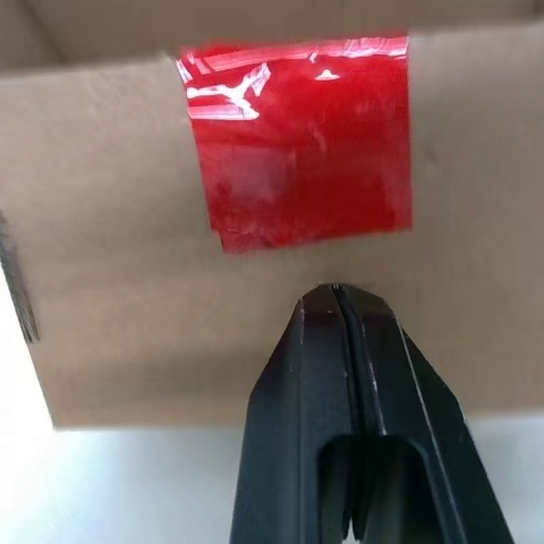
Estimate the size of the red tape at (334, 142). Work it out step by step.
True span ≈ 4.1 cm
Edge pixels: (197, 151), (410, 138)
Span in the image = √((410 - 197)² + (151 - 138)²) = 213 px
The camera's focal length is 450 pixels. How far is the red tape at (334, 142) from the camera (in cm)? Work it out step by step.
Distance = focal length · true span / span in the image = 450 · 4.1 / 213 = 8.7 cm
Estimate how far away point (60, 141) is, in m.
0.086
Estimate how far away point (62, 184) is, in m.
0.089
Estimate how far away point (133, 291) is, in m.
0.096
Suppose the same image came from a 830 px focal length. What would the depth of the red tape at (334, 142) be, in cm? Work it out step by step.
Distance = focal length · true span / span in the image = 830 · 4.1 / 213 = 16.0 cm
